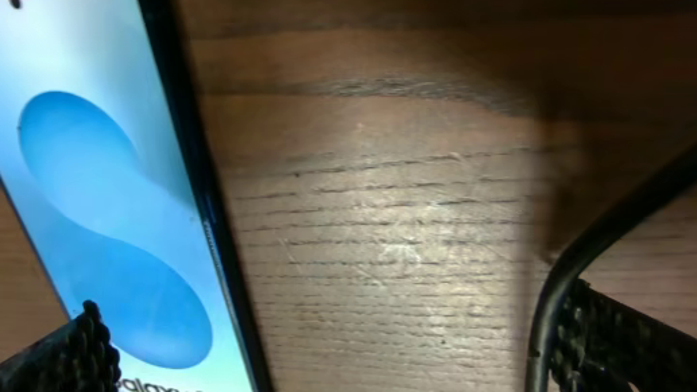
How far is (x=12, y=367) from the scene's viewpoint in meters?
0.07

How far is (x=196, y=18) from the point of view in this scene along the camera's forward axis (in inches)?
3.87

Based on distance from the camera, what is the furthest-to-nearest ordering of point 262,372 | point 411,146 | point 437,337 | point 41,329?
1. point 41,329
2. point 262,372
3. point 437,337
4. point 411,146

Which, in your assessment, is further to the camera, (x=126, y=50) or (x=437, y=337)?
(x=437, y=337)

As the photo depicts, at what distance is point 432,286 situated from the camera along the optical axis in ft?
0.40

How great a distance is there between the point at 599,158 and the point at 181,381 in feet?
0.49

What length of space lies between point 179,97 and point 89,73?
0.02 meters

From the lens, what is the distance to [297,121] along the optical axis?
106 mm

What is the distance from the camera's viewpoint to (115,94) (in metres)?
0.10

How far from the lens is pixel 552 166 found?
99 millimetres

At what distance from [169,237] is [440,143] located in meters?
0.08

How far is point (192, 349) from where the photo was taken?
14.5cm

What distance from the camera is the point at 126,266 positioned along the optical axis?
0.13 meters

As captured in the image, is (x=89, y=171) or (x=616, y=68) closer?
(x=616, y=68)

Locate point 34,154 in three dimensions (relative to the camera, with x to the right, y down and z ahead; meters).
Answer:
(-0.091, -0.012, 0.118)

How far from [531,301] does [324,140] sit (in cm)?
6.7

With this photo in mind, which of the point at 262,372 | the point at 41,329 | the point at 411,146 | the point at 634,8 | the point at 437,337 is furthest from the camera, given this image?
the point at 41,329

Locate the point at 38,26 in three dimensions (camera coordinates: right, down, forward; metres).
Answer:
(-0.075, -0.041, 0.098)

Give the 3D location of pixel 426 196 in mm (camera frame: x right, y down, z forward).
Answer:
(19, 0, 108)

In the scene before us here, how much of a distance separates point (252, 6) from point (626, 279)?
0.351 feet

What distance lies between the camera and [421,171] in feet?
0.35

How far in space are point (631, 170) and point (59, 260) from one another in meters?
0.16

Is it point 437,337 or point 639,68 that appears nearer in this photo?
point 639,68
